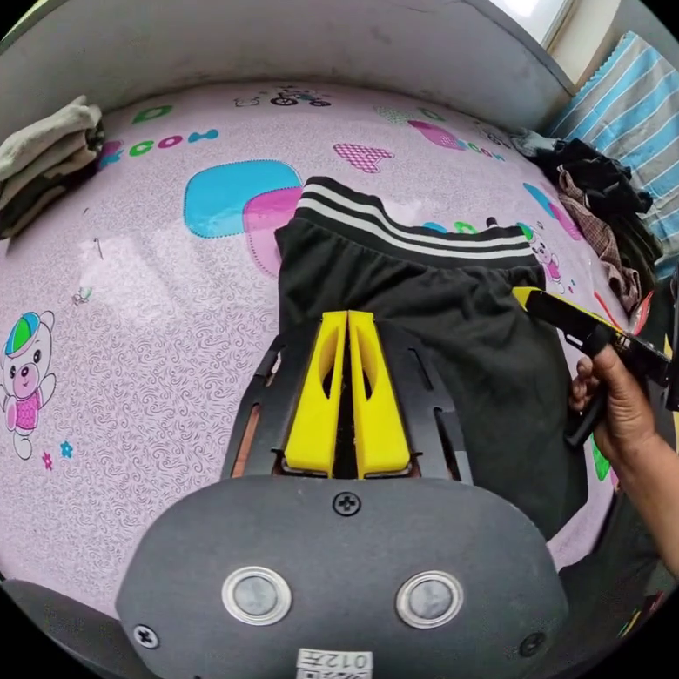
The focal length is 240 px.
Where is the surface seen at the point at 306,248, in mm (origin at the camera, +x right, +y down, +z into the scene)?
(-30, -83, 212)

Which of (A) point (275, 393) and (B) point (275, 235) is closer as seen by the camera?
(A) point (275, 393)

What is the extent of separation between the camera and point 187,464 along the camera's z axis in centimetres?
15.2

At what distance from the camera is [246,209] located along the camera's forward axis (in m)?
0.242

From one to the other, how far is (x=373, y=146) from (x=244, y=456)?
1.570 feet

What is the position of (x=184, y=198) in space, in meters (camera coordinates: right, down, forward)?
(-0.189, -0.167, 0.230)

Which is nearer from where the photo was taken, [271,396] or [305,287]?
[271,396]

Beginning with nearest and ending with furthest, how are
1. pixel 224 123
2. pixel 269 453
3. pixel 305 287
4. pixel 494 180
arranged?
pixel 269 453 → pixel 305 287 → pixel 224 123 → pixel 494 180

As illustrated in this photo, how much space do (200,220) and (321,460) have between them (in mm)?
273

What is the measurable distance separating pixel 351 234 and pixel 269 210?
0.348ft

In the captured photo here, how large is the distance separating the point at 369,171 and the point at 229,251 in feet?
0.817

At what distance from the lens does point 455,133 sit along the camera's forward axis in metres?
0.496

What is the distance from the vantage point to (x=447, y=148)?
0.427 metres

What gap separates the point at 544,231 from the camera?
0.401 metres

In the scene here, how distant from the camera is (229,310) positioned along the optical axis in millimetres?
200

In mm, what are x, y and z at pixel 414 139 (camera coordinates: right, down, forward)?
(165, -427, 401)

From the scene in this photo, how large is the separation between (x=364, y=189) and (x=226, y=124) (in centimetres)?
29.7

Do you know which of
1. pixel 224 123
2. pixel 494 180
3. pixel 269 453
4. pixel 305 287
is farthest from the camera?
pixel 494 180

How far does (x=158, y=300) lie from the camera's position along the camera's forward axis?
0.187m

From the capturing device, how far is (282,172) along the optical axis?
0.902ft

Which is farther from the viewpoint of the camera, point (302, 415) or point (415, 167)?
point (415, 167)

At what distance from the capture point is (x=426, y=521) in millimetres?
45

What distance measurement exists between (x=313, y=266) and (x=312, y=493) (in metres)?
0.187
